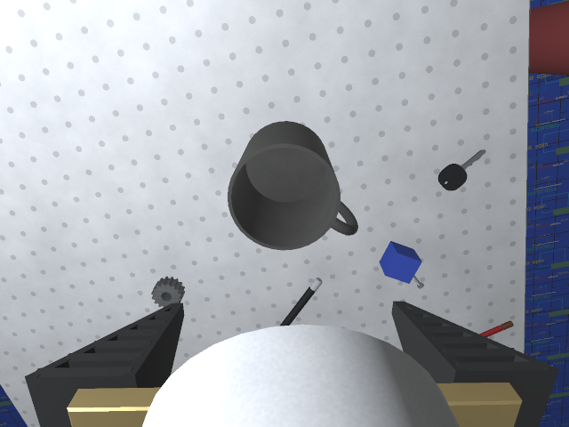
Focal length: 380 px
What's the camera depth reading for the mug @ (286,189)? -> Around 41.2 centimeters
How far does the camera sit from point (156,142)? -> Around 39.9 centimeters
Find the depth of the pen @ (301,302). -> Around 46.0 centimeters
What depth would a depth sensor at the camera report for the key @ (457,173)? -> Around 40.3 centimeters
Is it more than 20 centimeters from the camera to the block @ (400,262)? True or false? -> True
